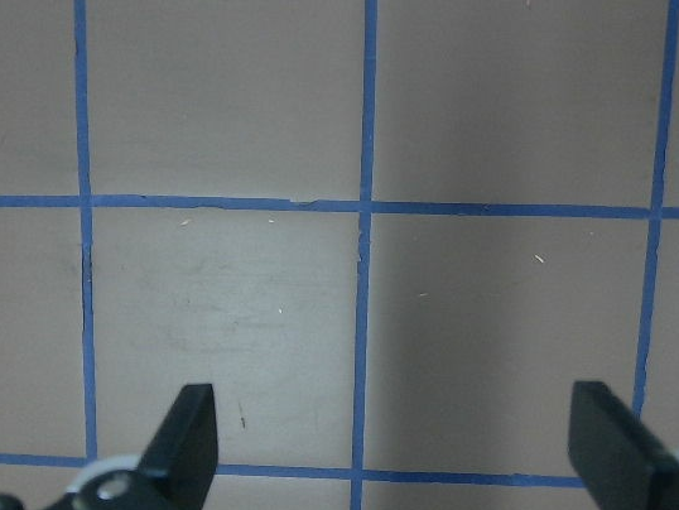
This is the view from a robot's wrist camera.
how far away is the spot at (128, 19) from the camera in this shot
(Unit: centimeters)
48.4
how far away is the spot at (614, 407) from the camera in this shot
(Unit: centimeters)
12.5
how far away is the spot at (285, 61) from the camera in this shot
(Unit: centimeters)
48.1
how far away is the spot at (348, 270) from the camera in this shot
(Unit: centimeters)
50.1
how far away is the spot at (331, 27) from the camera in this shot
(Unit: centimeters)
47.6
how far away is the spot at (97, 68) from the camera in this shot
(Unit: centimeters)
49.1
